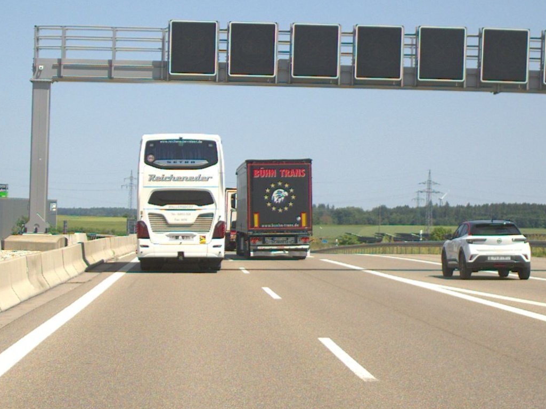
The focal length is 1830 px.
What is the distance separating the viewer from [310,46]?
177 feet

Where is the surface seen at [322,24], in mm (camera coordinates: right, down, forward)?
(1454, -5254, 53897)

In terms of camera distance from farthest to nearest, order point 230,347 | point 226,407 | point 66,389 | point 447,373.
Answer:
point 230,347 > point 447,373 > point 66,389 > point 226,407

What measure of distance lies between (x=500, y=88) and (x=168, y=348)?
34.8 m

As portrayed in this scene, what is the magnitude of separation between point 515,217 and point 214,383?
30.7 m

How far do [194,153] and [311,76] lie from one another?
5037 millimetres

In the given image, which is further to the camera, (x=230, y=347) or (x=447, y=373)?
(x=230, y=347)

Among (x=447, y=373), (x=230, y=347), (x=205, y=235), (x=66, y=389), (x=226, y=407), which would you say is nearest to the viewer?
(x=226, y=407)

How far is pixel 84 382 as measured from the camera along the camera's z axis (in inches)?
654

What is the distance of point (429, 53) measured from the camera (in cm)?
5539

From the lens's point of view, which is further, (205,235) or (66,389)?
(205,235)

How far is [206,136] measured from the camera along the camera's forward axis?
51122 millimetres

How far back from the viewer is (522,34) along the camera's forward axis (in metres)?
54.3

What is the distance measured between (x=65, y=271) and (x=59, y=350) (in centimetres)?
2105

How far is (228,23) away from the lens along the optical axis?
53817 mm

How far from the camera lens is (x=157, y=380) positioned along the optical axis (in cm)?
1687

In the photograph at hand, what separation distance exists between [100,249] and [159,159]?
631 centimetres

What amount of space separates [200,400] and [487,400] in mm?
2394

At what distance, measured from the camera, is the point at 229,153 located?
2017 inches

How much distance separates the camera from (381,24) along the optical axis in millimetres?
54010

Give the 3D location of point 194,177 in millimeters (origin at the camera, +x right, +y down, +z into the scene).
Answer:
(-2184, -758, 51009)

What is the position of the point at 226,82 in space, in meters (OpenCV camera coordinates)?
(-1.38, -3.62, 54.32)
